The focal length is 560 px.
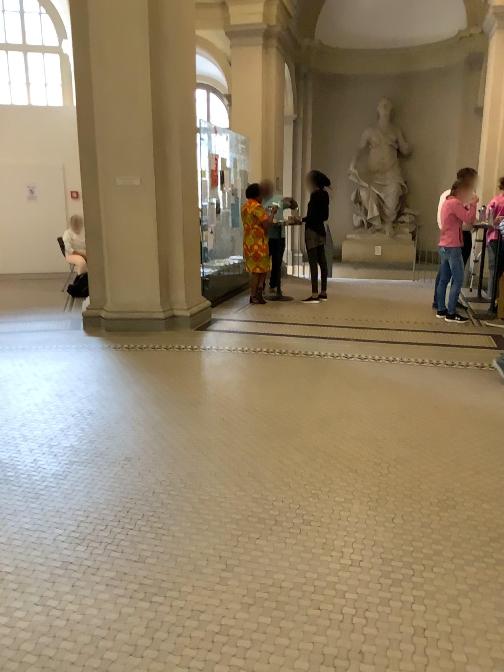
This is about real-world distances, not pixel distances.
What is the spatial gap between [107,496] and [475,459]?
6.44ft

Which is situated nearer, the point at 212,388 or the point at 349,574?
the point at 349,574

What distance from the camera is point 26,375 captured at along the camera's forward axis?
4.53m

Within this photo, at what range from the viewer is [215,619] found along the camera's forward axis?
1.90m

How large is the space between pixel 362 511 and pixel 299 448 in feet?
2.35

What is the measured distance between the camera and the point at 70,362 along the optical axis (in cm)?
487

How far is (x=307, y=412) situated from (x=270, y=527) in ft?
4.59

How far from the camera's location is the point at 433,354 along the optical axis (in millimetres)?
4910

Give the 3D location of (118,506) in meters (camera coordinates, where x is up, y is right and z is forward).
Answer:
(-0.80, -0.63, 2.60)

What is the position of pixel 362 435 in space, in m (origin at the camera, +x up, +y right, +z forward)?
(-0.62, 0.66, 3.39)

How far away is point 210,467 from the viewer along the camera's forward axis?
2990 mm

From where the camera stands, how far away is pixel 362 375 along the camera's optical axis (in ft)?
14.8

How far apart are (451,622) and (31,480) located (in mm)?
2057

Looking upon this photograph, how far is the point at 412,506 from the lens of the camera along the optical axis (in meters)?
2.61

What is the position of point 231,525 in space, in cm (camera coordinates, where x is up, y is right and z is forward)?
(-84, -10, 245)

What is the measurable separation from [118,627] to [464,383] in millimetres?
3294

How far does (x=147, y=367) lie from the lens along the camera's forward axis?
4.74m

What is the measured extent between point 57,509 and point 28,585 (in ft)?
1.72

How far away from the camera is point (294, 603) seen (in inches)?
77.9
